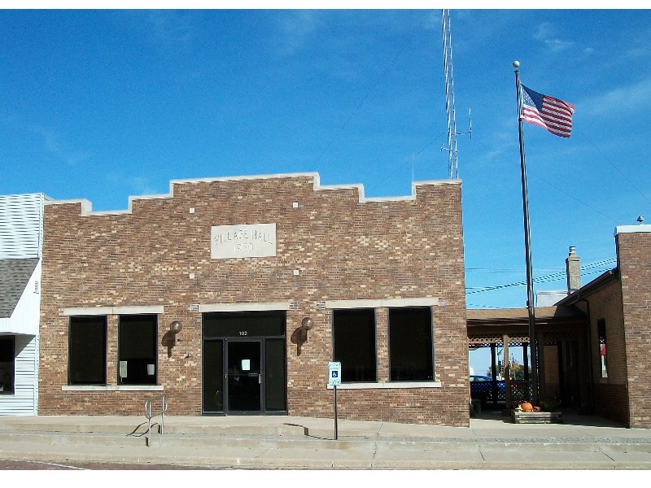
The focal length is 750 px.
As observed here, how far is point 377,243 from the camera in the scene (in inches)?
831

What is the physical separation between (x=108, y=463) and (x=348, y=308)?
25.9 feet

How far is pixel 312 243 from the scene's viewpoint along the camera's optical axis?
21.4 meters

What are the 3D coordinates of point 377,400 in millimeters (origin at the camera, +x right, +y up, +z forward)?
(1412, -4280, 20594)

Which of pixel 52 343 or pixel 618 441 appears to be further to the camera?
pixel 52 343

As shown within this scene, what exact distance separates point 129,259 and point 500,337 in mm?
13185

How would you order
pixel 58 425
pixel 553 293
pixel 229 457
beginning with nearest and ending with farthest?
pixel 229 457, pixel 58 425, pixel 553 293

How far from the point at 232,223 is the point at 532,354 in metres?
9.64

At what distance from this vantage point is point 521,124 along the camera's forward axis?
919 inches

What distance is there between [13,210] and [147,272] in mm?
4896

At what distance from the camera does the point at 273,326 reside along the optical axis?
70.2 ft

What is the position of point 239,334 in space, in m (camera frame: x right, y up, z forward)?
(-2.45, -2.59, 21.48)

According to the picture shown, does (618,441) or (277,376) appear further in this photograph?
(277,376)

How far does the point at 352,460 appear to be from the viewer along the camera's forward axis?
15.4 meters

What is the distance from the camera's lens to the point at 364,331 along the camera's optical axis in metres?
21.0

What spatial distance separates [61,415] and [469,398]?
11718 mm

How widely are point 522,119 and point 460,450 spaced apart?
1086 cm

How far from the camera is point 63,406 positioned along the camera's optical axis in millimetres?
22031

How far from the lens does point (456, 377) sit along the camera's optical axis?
20359mm

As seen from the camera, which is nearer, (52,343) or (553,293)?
(52,343)

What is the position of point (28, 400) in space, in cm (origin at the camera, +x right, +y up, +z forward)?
(-872, -461, 2216)

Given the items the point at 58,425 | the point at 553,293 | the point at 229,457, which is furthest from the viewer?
the point at 553,293

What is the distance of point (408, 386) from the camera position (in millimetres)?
20469
